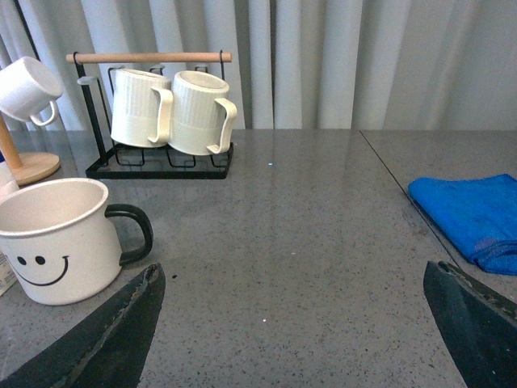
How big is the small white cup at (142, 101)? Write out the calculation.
Actual size: about 10.1 cm
Opposite edges: (139, 146), (144, 72)
Apparent size = sqrt((144 - 139)^2 + (146 - 72)^2) = 74 px
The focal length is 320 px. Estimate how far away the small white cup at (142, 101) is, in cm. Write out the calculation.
Depth = focal length * actual size / apparent size = 320 * 10.1 / 74 = 43.7 cm
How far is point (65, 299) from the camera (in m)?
0.281
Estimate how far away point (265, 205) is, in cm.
43.7
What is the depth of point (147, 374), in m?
0.233
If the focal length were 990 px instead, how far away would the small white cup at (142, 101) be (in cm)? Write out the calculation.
Depth = focal length * actual size / apparent size = 990 * 10.1 / 74 = 135.1 cm
